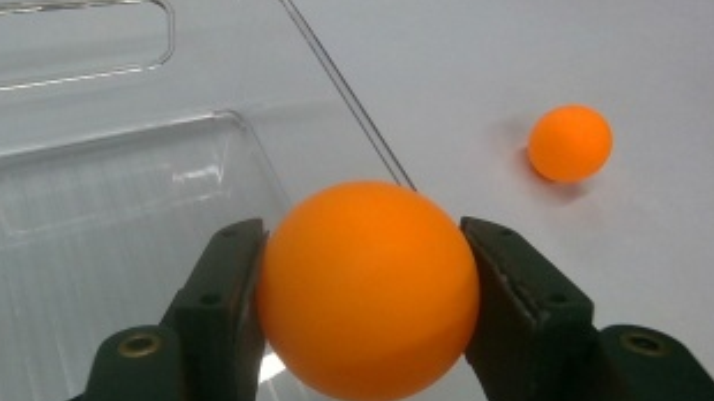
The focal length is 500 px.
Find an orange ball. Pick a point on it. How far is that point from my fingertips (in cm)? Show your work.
Where the fingertips would meet: pixel (356, 261), depth ≈ 11.4 cm
Orange ball: pixel (369, 282), depth ≈ 6.7 cm
Ahead = object depth - fingertip depth = 6.7 - 11.4 = -4.7 cm
Right of the fingertips ≈ -0.2 cm
Down from the fingertips ≈ 0.0 cm
Total distance = sqrt(ahead^2 + right^2 + down^2) = sqrt((-4.7)^2 + (-0.2)^2 + 0.0^2) = 4.7 cm
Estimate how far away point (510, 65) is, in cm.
32.3
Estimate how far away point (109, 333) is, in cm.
18.2
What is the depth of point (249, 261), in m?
0.084
